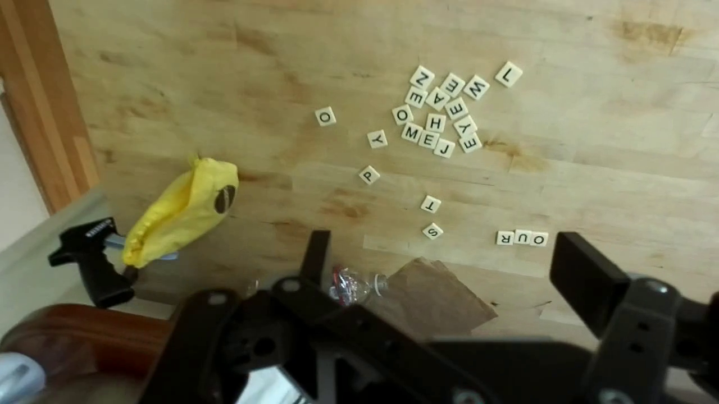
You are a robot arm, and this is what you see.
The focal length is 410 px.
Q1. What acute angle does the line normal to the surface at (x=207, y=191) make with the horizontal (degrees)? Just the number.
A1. 33

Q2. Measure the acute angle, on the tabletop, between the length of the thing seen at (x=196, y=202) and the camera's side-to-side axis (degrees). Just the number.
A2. 45

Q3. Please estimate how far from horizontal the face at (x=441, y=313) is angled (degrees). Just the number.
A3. 21

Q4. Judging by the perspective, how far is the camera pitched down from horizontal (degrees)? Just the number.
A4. 56

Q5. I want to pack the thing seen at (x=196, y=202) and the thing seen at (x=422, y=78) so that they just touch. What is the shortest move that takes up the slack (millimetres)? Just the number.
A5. 223

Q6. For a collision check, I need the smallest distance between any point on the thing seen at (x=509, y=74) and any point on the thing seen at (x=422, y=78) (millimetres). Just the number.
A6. 58

